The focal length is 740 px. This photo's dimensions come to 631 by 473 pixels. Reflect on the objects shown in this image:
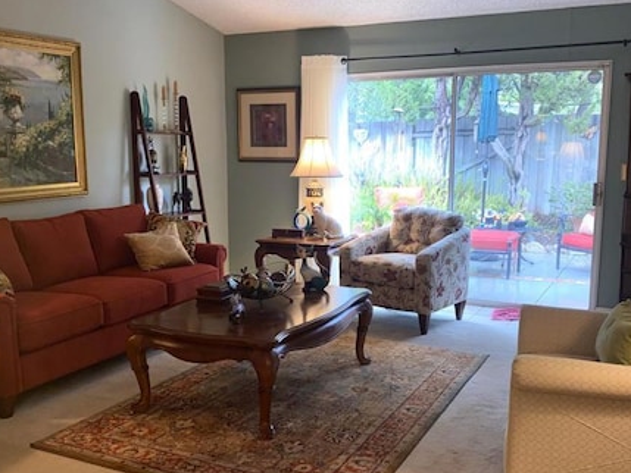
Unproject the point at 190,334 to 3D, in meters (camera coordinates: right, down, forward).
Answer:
(-0.58, 0.45, 3.40)

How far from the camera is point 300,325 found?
3.52m

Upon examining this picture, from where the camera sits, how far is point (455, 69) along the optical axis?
19.9 feet

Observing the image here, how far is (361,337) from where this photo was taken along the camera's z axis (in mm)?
4385

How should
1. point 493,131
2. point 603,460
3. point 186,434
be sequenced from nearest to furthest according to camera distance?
point 603,460 → point 186,434 → point 493,131

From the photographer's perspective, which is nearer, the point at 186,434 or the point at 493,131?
the point at 186,434

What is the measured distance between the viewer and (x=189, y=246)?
5.36 m

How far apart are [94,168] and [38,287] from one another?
1.28 meters

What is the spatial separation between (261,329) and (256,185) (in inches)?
143

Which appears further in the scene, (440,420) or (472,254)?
(472,254)

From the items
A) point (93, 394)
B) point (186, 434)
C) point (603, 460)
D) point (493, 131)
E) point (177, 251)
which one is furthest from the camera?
point (493, 131)

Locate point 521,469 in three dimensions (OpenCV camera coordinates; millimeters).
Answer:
(747, 846, 2640)

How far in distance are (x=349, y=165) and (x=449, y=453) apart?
380 cm

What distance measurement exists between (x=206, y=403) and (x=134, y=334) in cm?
53

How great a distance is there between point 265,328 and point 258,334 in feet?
0.33

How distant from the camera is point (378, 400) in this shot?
3.84 meters

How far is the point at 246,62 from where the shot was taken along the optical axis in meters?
6.84

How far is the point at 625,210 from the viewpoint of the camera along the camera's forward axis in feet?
17.4

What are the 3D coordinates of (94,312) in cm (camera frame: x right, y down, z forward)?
(-124, 43, 413)

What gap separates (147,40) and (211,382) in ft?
10.1

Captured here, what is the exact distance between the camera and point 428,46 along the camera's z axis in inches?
241

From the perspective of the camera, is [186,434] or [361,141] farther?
[361,141]

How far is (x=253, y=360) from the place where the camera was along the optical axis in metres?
3.28
